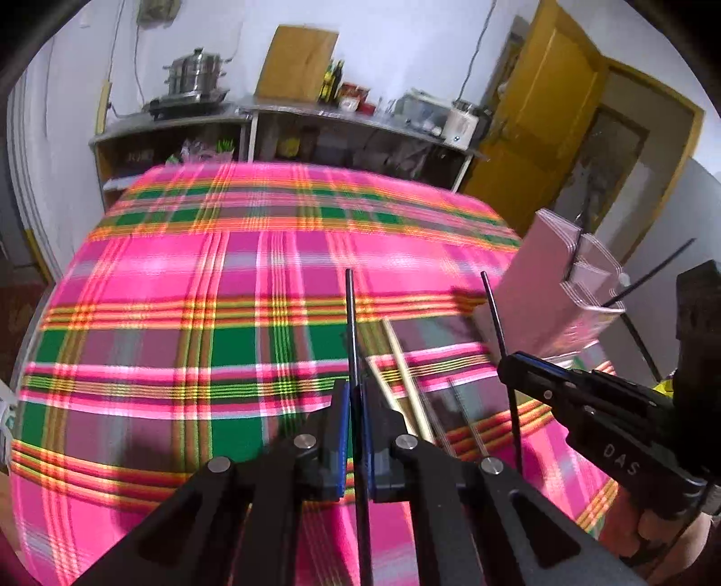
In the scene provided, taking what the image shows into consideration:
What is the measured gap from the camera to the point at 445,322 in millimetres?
270

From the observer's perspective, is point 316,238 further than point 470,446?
Yes

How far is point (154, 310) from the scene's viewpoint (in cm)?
19.2

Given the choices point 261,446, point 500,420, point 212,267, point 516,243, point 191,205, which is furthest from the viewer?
point 516,243

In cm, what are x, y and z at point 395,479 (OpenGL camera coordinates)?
(1.1, -4.5, -6.6)

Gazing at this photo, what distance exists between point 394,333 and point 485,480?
18.9 cm

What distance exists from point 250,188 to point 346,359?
307 millimetres

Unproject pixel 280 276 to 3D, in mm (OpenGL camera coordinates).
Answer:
(-73, 36, -254)

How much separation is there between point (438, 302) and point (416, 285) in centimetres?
3.0

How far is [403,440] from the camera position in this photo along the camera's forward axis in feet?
0.26

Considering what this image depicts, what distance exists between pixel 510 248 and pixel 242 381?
490mm

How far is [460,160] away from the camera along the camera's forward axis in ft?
3.99

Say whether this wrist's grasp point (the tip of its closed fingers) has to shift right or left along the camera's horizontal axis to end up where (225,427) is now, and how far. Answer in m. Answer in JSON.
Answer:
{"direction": "left", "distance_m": 0.086}

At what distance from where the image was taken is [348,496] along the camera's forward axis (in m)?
0.15

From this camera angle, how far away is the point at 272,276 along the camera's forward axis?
25.2 cm

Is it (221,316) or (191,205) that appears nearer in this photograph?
(221,316)

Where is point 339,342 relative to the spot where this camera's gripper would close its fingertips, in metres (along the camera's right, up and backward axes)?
(-0.015, 0.013, -0.095)

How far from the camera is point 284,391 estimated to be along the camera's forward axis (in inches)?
7.28

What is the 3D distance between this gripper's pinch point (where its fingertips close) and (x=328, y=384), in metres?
0.07

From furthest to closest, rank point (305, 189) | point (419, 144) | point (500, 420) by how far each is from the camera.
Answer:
point (419, 144)
point (305, 189)
point (500, 420)

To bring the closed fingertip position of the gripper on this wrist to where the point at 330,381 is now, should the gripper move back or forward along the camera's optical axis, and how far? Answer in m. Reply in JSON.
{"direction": "forward", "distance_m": 0.070}

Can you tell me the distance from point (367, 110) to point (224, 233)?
1.29 m

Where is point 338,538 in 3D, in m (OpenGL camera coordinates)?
(-0.011, -0.136, -0.128)

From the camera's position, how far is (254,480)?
0.210ft

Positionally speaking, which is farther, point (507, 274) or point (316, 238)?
point (316, 238)

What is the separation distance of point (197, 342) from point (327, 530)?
163mm

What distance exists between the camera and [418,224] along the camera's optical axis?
0.40 metres
